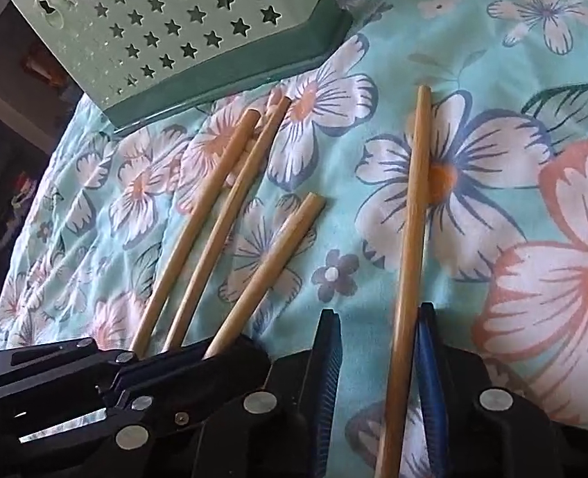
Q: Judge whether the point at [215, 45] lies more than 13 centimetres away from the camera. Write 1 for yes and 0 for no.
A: 1
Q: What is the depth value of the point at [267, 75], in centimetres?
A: 20.7 centimetres.
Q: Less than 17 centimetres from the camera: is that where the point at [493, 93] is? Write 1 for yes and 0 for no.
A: 1
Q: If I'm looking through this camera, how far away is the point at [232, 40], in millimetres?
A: 199 millimetres.
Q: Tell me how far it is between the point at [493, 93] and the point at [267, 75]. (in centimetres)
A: 11.9 centimetres.
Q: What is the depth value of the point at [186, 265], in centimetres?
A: 18.6 centimetres.
